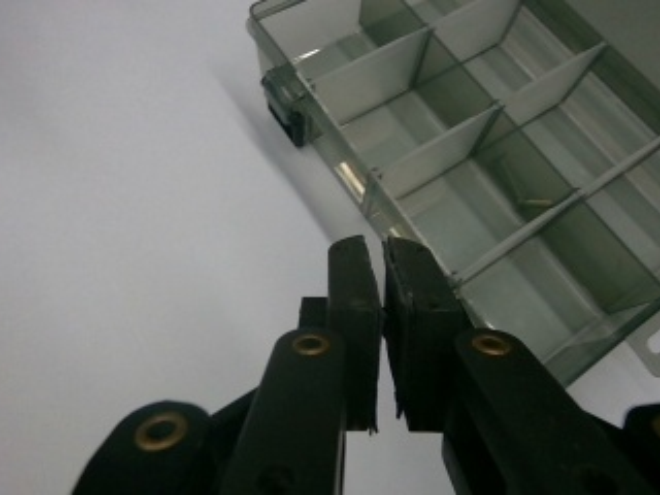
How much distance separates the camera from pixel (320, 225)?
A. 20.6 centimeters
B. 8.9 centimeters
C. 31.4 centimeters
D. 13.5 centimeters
A. 20.6 centimeters
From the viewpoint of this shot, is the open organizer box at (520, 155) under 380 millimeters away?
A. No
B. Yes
B. Yes
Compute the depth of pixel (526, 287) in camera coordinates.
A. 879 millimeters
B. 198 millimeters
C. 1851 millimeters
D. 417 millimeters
B. 198 millimeters
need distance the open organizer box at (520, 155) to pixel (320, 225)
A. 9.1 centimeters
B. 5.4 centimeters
A. 9.1 centimeters
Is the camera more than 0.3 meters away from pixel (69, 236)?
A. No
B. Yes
A. No
